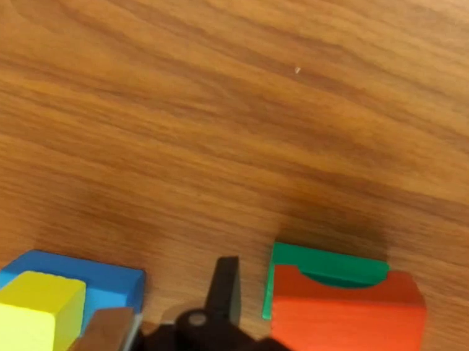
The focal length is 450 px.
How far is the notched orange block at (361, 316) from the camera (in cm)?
18.5
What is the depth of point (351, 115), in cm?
21.2
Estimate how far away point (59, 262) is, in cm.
22.7
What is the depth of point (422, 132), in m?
0.214
